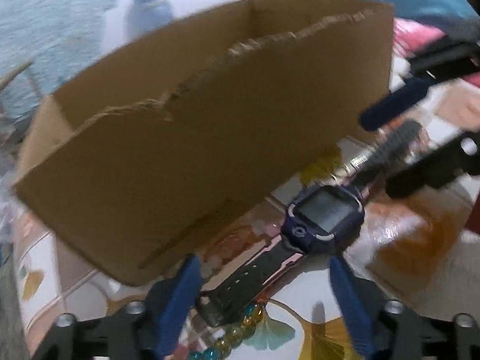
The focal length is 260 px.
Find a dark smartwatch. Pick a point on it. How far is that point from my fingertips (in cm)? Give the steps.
Where the fingertips would meet: at (264, 260), depth ≈ 13.1 cm
Dark smartwatch: at (325, 217), depth ≈ 12.9 cm
Ahead = object depth - fingertip depth = 12.9 - 13.1 = -0.2 cm
Right of the fingertips ≈ 3.1 cm
Down from the fingertips ≈ -2.2 cm
Distance = √(ahead² + right² + down²) = √((-0.2)² + 3.1² + (-2.2)²) = 3.8 cm
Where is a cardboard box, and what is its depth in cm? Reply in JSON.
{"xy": [160, 144], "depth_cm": 10.3}
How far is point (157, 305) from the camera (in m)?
0.07
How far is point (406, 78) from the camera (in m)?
0.12
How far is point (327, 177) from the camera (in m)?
0.17
